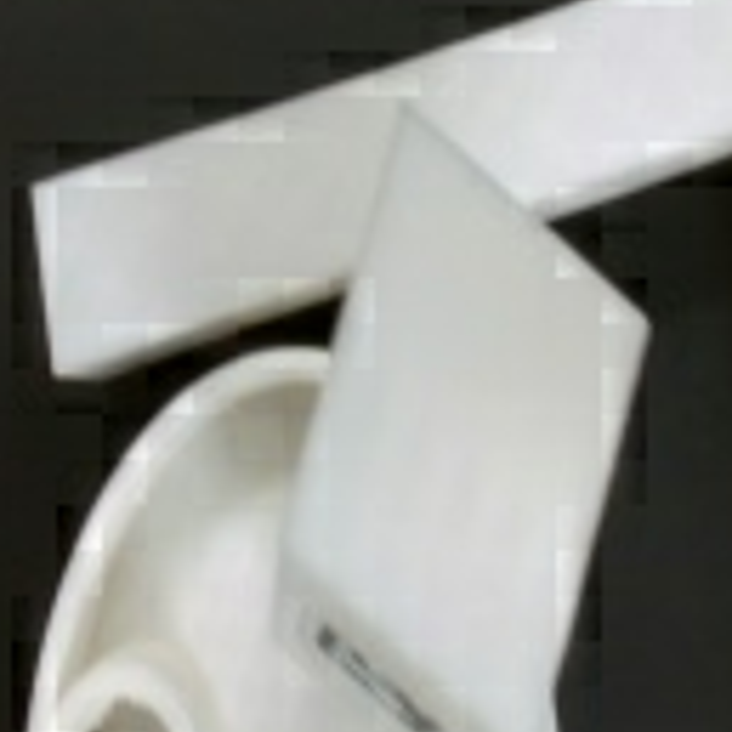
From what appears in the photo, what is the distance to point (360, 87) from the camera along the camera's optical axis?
173 millimetres

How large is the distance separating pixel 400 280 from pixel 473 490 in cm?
1.7

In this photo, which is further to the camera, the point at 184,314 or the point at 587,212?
the point at 587,212

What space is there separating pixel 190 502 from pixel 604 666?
0.094 m

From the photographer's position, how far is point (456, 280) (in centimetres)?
11.2

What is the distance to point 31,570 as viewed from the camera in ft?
0.658

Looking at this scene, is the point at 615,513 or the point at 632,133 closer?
the point at 632,133

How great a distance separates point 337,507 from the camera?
111 millimetres

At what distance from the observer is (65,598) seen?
175mm

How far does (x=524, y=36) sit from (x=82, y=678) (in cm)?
10.9

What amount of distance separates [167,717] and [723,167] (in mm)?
139

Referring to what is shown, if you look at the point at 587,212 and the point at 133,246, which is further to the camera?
the point at 587,212

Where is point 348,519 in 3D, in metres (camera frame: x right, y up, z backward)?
(-0.002, -0.011, -0.111)

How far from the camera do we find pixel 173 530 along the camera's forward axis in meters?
0.189

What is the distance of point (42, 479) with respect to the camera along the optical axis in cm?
20.1

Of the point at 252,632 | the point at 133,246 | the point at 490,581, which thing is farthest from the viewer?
the point at 252,632

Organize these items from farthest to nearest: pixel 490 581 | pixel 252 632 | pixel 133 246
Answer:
pixel 252 632, pixel 133 246, pixel 490 581

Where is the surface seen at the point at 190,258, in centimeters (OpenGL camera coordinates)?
(-3.3, 1.2, -17.3)

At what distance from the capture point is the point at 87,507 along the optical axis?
201 millimetres

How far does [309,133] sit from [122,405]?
2.33 inches

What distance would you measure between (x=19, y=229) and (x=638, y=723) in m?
0.150

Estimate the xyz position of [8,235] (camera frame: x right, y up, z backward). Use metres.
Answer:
(-0.078, 0.016, -0.202)

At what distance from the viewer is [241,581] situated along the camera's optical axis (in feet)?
0.632
